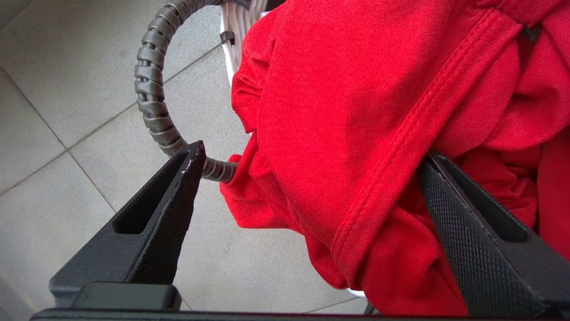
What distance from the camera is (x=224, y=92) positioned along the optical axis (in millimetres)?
543

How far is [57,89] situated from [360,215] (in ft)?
2.183

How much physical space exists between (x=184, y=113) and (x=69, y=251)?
0.471m

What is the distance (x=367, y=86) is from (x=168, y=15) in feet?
0.340

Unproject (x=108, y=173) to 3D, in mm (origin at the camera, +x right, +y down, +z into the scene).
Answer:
(-373, 19, 607)

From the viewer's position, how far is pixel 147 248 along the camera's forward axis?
0.075m

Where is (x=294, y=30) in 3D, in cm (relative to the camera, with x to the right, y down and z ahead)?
(0.3, -5.2, 11.3)

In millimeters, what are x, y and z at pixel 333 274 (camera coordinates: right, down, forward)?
(24, 55, 145)

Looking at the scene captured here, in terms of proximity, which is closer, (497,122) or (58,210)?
(497,122)

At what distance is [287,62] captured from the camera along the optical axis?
0.382ft

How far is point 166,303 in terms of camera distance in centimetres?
6.0

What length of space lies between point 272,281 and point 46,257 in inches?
22.01

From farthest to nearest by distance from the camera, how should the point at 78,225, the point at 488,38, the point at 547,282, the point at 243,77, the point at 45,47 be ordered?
1. the point at 78,225
2. the point at 45,47
3. the point at 243,77
4. the point at 488,38
5. the point at 547,282

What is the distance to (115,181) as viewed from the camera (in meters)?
0.612

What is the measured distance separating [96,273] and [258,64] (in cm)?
10.0

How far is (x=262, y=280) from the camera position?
2.168 ft

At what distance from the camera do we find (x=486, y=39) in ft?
0.335

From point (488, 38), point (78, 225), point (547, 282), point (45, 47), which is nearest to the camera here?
point (547, 282)

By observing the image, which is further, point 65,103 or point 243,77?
point 65,103

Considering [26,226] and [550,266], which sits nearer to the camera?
[550,266]

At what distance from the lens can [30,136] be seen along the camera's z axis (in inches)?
23.41

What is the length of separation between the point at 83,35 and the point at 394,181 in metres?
0.618

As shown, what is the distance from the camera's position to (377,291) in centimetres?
12.1
